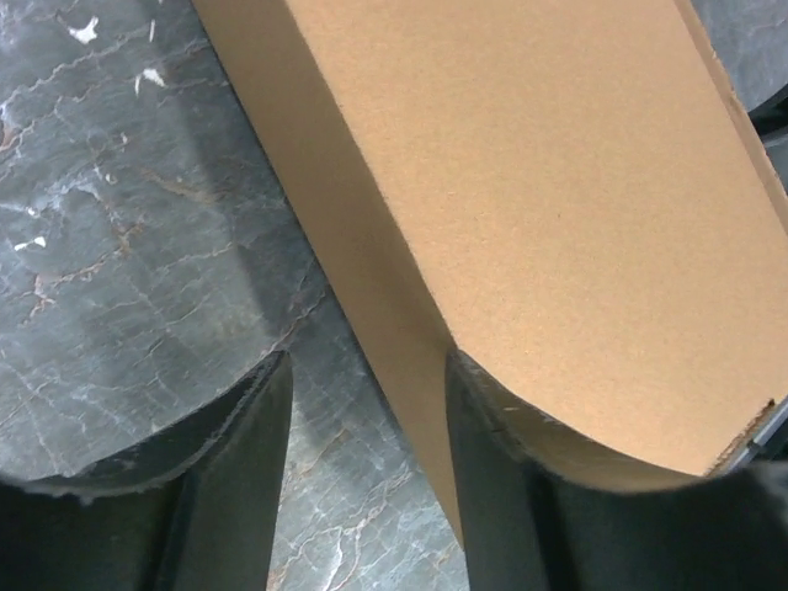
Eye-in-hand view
[request] How far is the box at (523, 169) from the end effector fingertips? [centimetres]
[reply] 9
